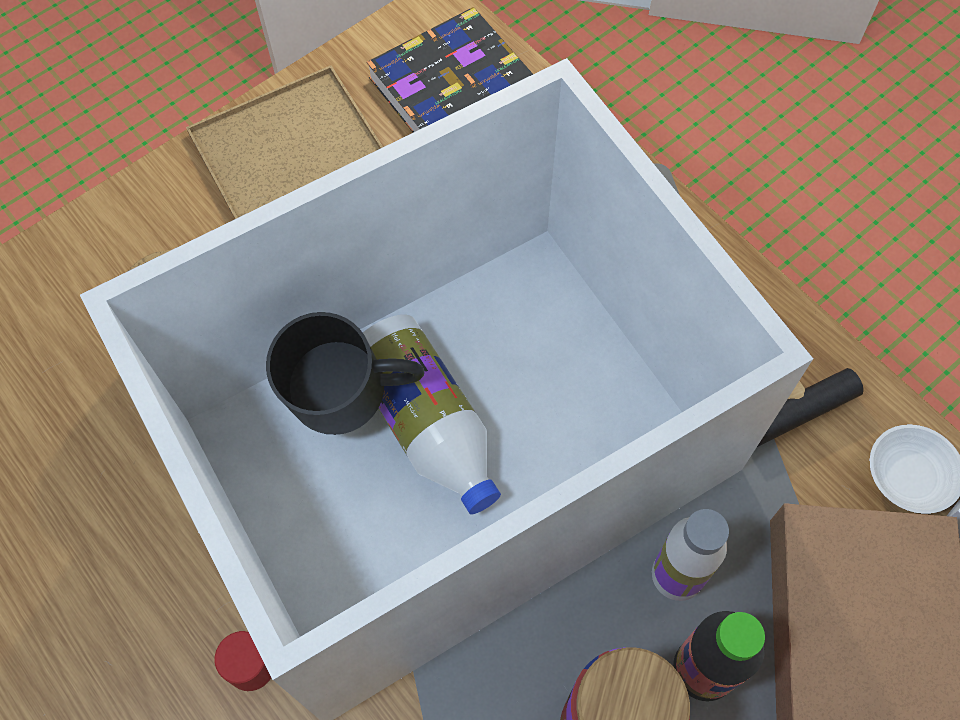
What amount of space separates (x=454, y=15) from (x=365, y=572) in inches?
23.76

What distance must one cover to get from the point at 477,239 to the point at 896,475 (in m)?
0.413

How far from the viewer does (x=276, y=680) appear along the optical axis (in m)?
0.624

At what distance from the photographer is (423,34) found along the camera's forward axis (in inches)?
42.61

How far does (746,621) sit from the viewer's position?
2.339 ft

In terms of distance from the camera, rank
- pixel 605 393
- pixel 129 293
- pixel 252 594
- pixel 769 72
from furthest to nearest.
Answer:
pixel 769 72, pixel 605 393, pixel 129 293, pixel 252 594

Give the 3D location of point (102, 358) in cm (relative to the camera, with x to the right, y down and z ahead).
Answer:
(-34.1, -0.1, 95.6)

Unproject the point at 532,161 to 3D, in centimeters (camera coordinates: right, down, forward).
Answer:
(4.4, -16.6, 88.6)

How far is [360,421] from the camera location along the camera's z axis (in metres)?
0.849

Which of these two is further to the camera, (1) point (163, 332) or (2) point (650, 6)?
(2) point (650, 6)

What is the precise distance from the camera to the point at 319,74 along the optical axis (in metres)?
1.082

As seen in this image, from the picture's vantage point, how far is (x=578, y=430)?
3.009ft

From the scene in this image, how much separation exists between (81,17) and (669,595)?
1596 millimetres

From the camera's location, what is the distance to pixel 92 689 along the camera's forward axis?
32.77 inches

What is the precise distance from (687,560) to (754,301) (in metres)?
0.194

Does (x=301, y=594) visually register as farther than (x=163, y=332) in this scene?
Yes

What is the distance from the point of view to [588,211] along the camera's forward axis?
89.0 centimetres
